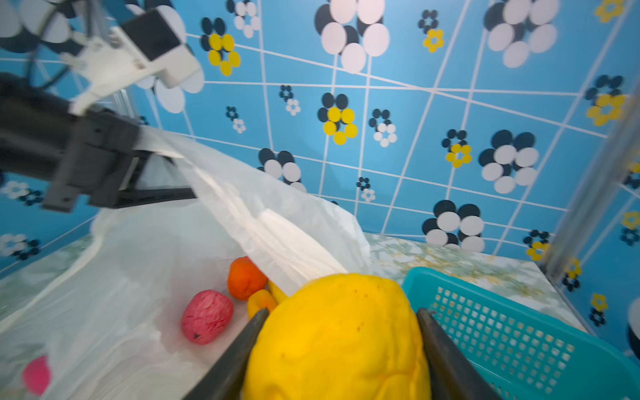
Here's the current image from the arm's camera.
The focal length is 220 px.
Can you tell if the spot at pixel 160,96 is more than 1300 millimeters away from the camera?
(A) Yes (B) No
B
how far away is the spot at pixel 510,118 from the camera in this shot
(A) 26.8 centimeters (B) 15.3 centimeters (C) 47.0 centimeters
C
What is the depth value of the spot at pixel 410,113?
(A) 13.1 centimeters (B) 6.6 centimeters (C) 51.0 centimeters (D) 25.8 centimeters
C
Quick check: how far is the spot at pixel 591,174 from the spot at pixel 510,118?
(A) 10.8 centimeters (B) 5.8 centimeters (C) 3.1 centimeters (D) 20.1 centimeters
D
